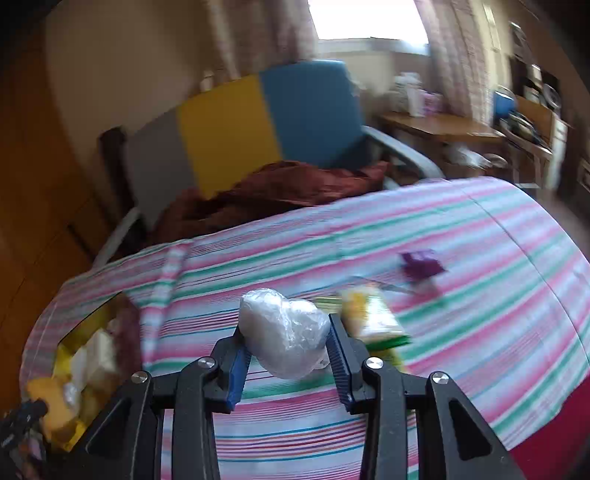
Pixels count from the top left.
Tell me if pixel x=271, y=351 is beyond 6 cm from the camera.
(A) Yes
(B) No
(A)
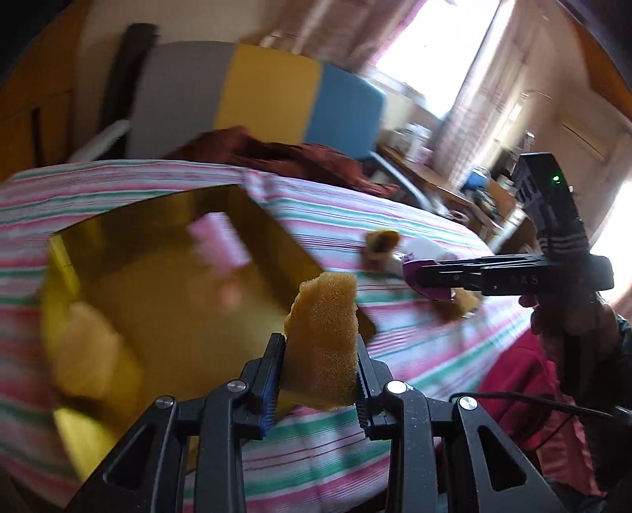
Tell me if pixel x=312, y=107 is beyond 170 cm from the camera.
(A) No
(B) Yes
(A)
